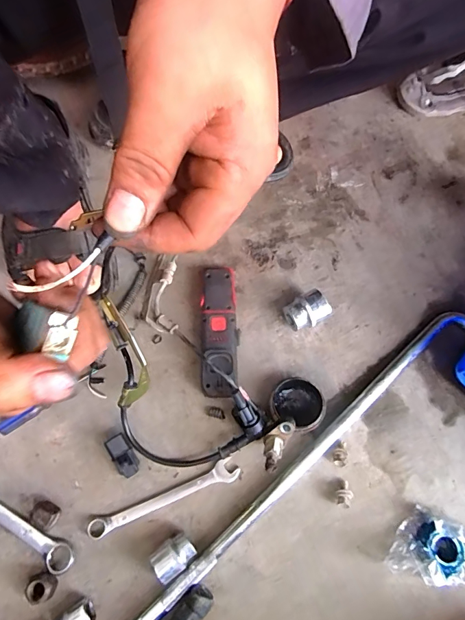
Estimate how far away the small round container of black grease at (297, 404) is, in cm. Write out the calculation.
Opposite edges: (269, 404), (325, 404)
True size parallel to the image plane ≈ 6.0 cm
Size in the image = 325 − 269 = 56 px
Focal length ≈ 400 px
Distance = focal length × true size / size in the image = 400 × 6.0 / 56 = 42.9 cm
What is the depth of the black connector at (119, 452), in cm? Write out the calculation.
Opposite edges: (112, 436), (134, 475)
True size parallel to the image plane ≈ 4.6 cm
Size in the image = √((134 − 112)² + (475 − 436)²) = 45 px
Distance = focal length × true size / size in the image = 400 × 4.6 / 45 = 40.9 cm
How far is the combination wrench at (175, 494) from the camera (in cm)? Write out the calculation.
Opposite edges: (86, 530), (238, 466)
True size parallel to the image plane ≈ 16.5 cm
Size in the image = √((238 − 86)² + (530 − 466)²) = 165 px
Distance = focal length × true size / size in the image = 400 × 16.5 / 165 = 40.0 cm
